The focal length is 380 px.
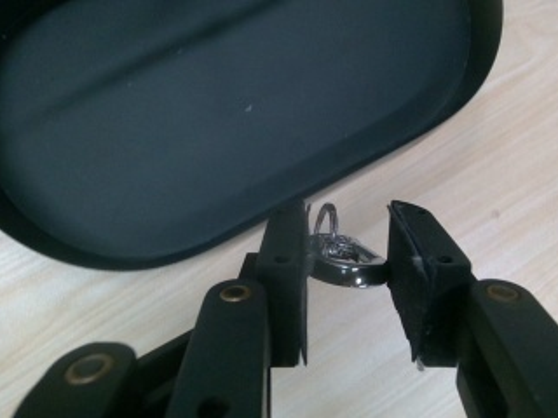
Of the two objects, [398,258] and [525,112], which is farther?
[525,112]

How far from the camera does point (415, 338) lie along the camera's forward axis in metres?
0.080

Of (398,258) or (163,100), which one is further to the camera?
(163,100)

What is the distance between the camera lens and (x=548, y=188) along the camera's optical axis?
252mm

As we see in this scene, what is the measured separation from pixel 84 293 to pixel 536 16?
336mm

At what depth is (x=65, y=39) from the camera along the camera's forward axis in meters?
0.206

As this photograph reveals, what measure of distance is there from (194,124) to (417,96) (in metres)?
0.138

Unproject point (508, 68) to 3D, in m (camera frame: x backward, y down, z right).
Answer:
(-0.244, -0.096, 0.156)

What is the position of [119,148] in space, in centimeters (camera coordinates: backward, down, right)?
(-21.2, -3.2, -8.5)

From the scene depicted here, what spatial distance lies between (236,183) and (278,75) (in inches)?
2.66

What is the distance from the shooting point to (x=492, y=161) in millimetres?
245

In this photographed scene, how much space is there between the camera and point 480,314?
0.064 meters

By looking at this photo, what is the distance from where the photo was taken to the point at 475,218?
24.3 centimetres

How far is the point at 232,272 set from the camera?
223 mm

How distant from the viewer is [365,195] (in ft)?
0.762

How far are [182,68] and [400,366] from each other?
0.226 metres

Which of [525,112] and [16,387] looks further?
[525,112]
